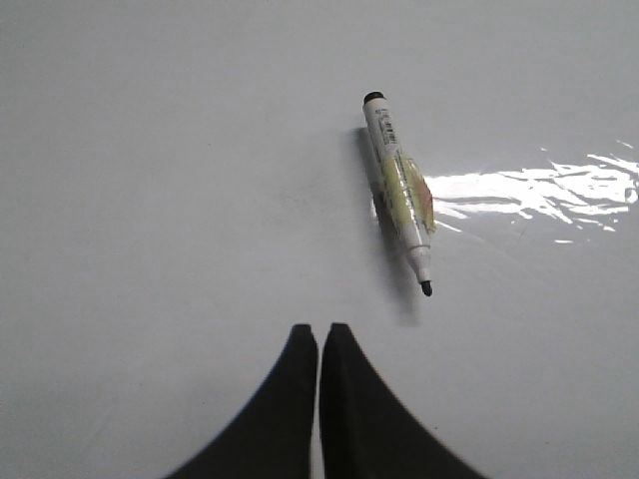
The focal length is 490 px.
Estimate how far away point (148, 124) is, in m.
0.334
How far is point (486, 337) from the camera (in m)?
0.269
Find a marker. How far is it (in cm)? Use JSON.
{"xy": [406, 195], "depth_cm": 27.6}
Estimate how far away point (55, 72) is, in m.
0.354
